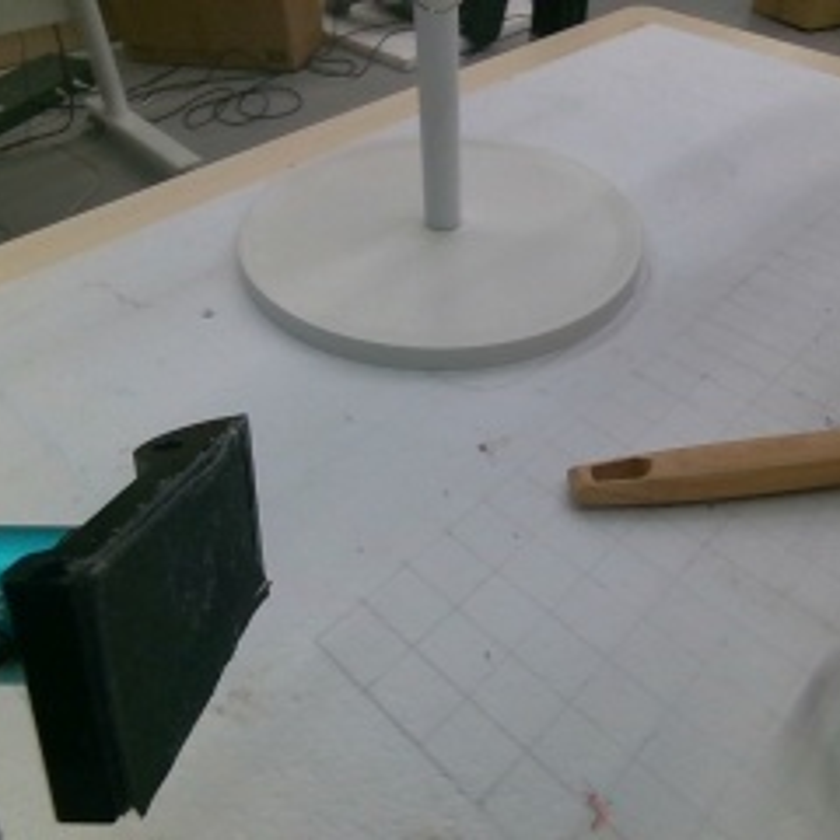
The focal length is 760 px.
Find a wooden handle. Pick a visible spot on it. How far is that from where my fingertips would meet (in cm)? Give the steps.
Where the fingertips would meet: at (555, 469), depth ≈ 11.4 cm
Wooden handle: at (817, 460), depth ≈ 27.6 cm
Ahead = object depth - fingertip depth = 27.6 - 11.4 = 16.2 cm
Right of the fingertips ≈ 10.9 cm
Down from the fingertips ≈ 0.7 cm
Total distance = √(ahead² + right² + down²) = √(16.2² + 10.9² + 0.7²) = 19.5 cm
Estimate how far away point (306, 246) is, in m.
0.379
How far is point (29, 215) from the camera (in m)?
1.579
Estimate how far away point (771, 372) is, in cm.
33.7
